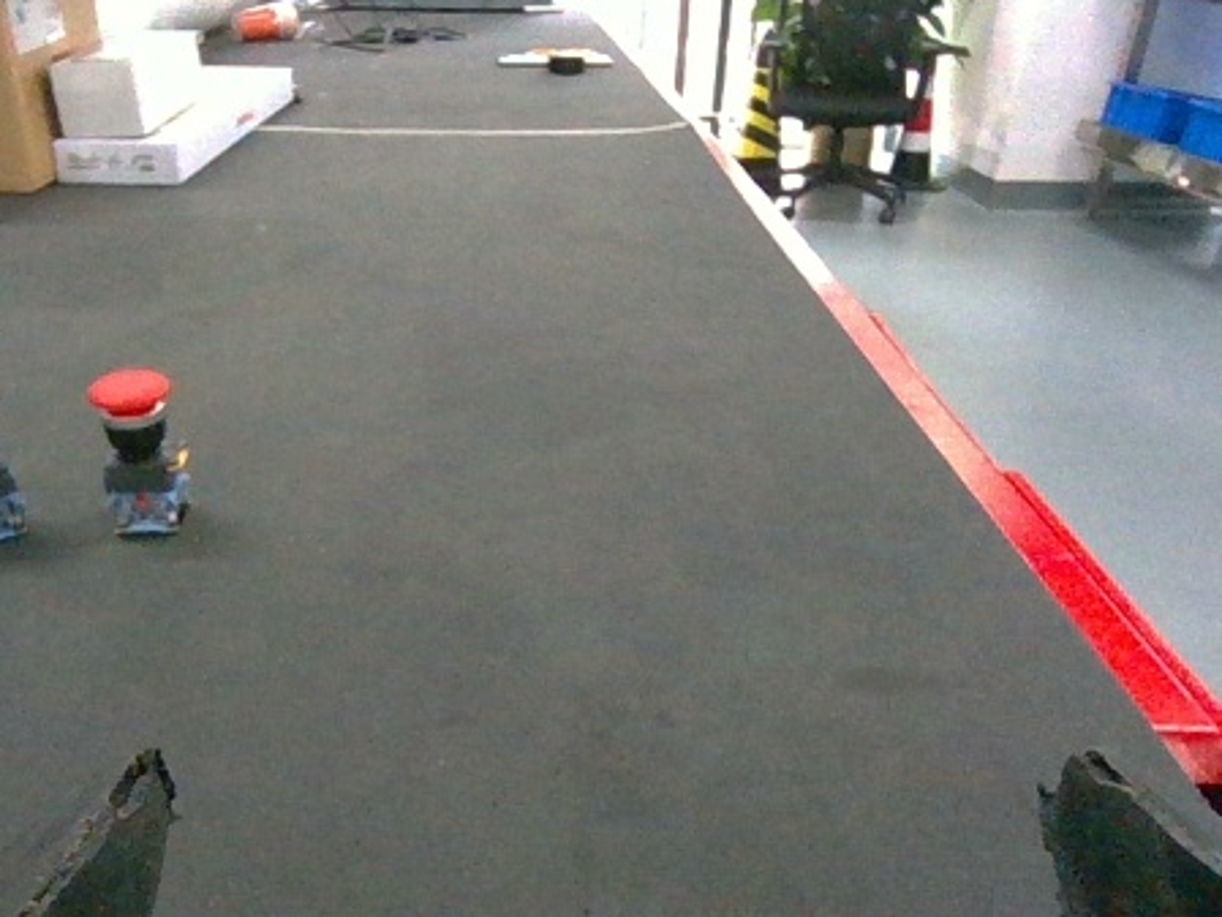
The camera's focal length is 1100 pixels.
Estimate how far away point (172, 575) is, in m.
0.525
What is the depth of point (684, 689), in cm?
45.6
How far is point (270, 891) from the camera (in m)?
0.365
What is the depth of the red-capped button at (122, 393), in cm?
52.3
